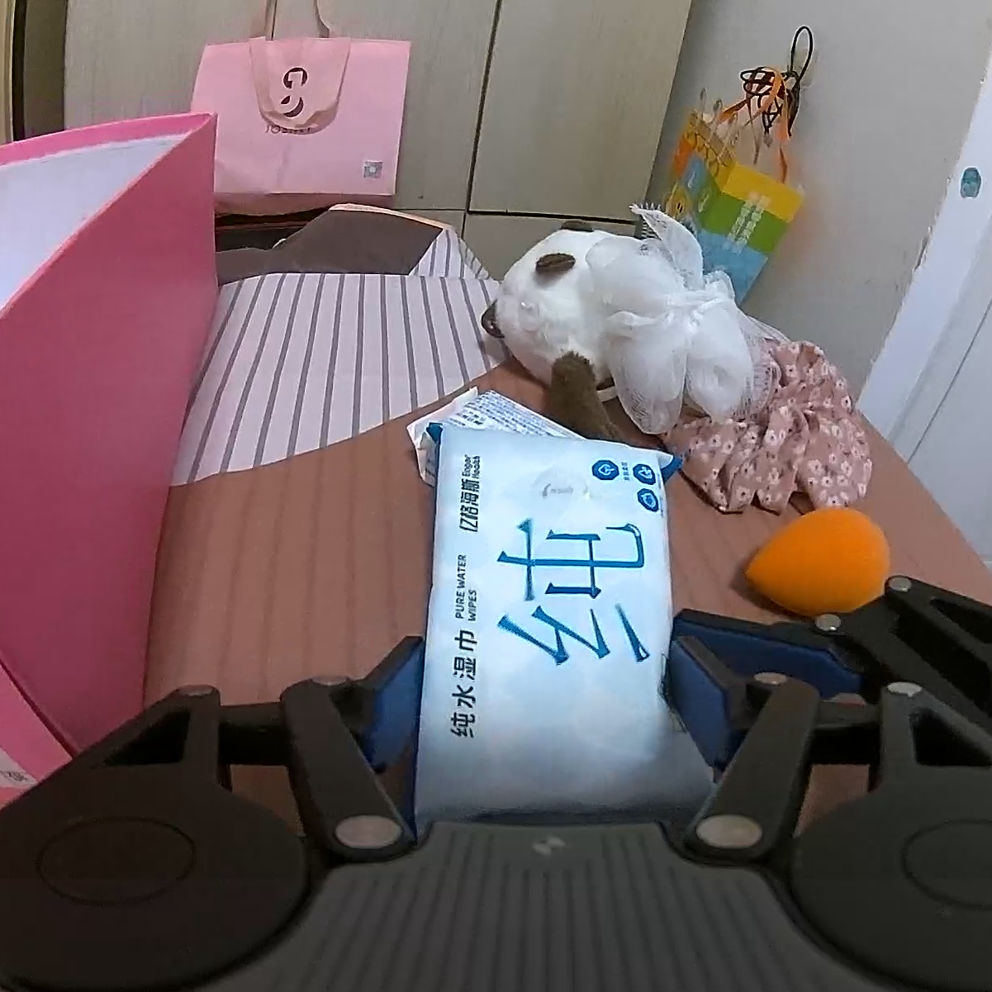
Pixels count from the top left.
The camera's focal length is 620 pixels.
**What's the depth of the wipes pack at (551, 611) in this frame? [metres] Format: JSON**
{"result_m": 0.15}

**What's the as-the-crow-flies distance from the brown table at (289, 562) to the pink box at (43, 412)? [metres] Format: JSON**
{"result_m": 0.10}

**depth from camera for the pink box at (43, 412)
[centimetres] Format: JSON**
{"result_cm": 9}

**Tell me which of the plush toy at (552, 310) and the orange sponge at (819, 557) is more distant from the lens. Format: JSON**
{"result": "plush toy"}

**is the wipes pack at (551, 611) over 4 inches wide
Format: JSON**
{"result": false}

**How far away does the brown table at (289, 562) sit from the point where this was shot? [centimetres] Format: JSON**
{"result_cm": 18}

